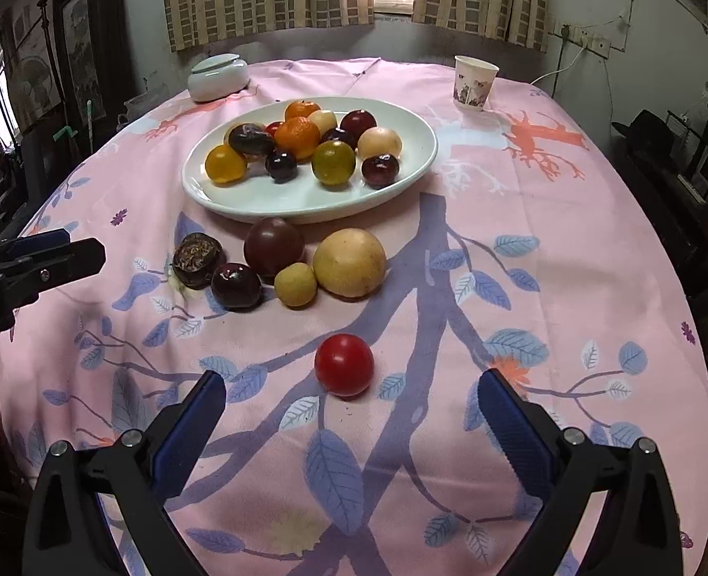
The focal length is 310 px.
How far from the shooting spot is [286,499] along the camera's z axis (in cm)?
11.9

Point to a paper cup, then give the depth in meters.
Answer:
[474, 85], 0.362 meters

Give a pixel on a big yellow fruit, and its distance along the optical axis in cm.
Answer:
[349,262], 17.7 cm

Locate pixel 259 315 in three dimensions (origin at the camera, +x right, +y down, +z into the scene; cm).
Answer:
(-6.0, 1.7, 18.6)

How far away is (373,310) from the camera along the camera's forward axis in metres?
0.19

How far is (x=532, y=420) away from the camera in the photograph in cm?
7.3

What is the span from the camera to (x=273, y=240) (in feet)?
0.61

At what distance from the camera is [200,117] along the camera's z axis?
42.6 cm

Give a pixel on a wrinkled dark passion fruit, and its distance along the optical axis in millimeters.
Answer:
(196, 260), 193 millimeters

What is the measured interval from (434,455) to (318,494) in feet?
0.20

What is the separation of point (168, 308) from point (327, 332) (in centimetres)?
11.7

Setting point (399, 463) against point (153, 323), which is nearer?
point (399, 463)

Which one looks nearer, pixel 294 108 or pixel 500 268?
pixel 500 268

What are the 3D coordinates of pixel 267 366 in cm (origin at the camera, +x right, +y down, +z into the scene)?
(-5.0, 4.5, 16.5)

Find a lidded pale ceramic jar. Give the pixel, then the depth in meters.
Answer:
(219, 79), 0.459 meters

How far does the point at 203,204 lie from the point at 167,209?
90mm

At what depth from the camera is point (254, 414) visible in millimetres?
147

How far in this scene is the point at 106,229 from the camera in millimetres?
254

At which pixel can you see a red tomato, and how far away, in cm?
(344, 365), 14.0 cm

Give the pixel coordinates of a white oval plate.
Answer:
(259, 200)

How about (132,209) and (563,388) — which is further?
(132,209)

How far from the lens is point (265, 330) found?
7.05 inches

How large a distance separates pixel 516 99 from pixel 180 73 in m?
1.50
